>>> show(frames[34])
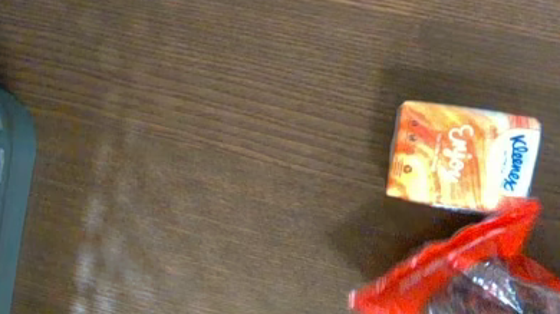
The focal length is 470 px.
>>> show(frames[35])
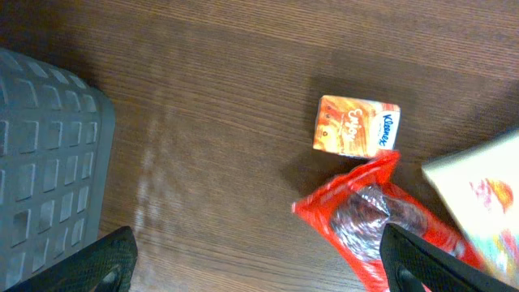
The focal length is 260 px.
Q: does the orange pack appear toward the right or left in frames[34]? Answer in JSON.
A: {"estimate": "right"}
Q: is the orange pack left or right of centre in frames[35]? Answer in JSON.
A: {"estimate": "right"}
